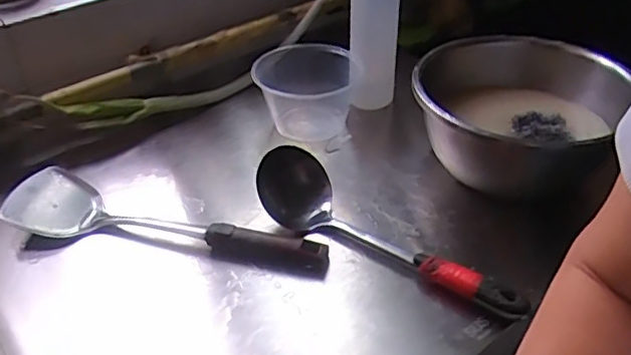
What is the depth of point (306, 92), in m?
0.76
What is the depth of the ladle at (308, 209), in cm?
57.8
